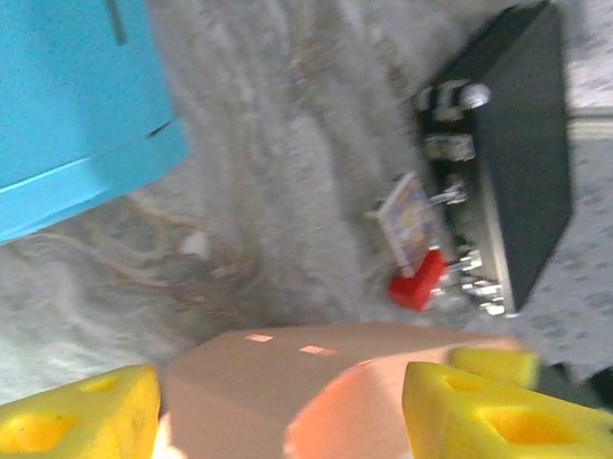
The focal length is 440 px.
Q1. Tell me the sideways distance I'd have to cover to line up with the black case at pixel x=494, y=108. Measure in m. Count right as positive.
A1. 0.19

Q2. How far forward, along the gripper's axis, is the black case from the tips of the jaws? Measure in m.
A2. 0.32

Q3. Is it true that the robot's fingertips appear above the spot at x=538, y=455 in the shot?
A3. yes

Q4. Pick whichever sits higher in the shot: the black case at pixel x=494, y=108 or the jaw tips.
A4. the black case at pixel x=494, y=108

